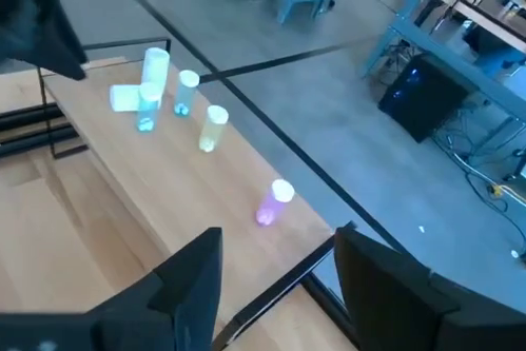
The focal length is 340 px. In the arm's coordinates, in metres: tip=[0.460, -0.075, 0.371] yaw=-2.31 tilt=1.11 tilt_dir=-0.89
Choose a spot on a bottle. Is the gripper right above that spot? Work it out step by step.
Bottle: pixel (189, 78)
Where the gripper would land: below the picture
Error right in the picture ≈ -0.035 m
Error up in the picture ≈ 0.341 m
Picture right, in the arm's axes = (cos(yaw), sin(yaw)) = (cos(-2.31), sin(-2.31)) = (-0.674, -0.739)
Picture up, in the arm's axes = (-sin(yaw), cos(yaw)) = (0.739, -0.674)
Move = error right * picture right + error up * picture up = -0.035 * (-0.674, -0.739) + 0.341 * (0.739, -0.674) = (0.276, -0.204) m
Goal = tip + move = (0.460, -0.075) + (0.276, -0.204) = (0.736, -0.279) m
Distance to move = sqrt(0.276^2 + (-0.204)^2) = 0.343 m
Lined up (within 0.02 m)? 0.343 >= 0.02, so no
